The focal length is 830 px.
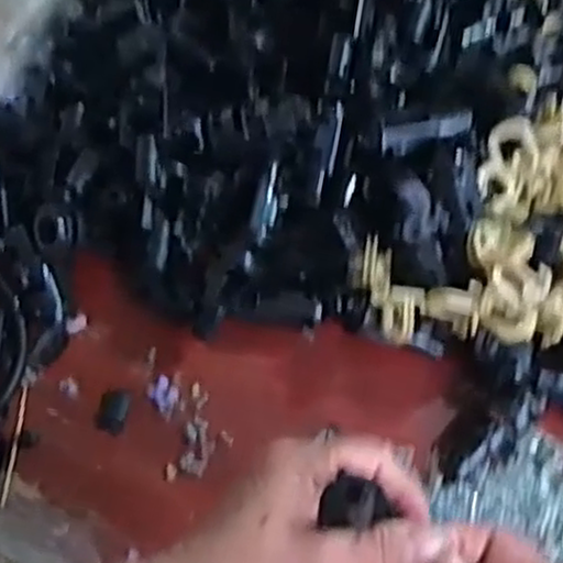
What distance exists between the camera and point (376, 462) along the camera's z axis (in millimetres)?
330

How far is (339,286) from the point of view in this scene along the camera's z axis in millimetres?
435

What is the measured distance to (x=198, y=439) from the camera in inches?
16.81

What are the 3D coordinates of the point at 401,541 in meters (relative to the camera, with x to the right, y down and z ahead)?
(0.044, 0.097, 0.320)

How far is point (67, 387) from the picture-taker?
43.0 cm

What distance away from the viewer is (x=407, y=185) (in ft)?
1.40

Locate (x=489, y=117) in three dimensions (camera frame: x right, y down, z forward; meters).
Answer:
(0.104, -0.084, 0.434)

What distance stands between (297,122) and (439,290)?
4.26 inches

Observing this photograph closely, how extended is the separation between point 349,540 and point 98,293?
20.6 centimetres

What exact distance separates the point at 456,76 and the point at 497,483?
0.22 meters

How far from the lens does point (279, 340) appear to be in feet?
1.48

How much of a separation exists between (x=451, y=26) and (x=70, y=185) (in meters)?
0.22

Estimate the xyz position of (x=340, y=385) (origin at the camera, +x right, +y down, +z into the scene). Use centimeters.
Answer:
(3.0, 5.5, 44.6)

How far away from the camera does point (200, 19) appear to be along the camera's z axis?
1.471 feet

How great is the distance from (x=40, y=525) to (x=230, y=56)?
26.2 cm

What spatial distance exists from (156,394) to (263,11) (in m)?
0.22

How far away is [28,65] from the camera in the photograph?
0.48 m

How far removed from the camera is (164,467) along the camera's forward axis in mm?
423
